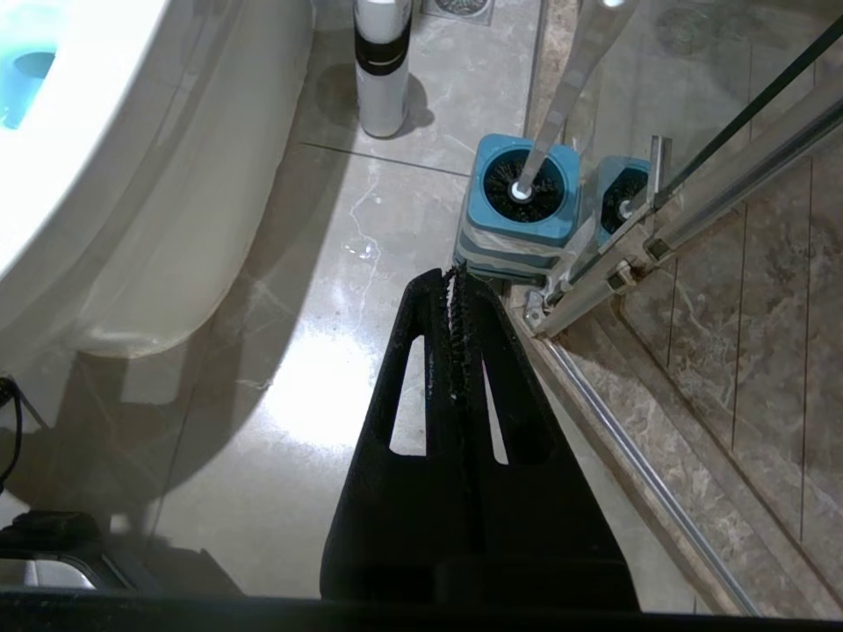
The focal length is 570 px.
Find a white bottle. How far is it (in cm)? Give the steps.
Pixel: (375, 119)
Edges: (356, 68), (407, 68)
Apparent span = 407 - 356 = 51 px
Actual span ≈ 5.7 cm
Distance from the camera = focal length · actual span / apparent span = 570 · 5.7 / 51 = 63.7 cm
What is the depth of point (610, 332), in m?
0.650
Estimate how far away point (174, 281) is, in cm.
57.7
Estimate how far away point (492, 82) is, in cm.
77.5
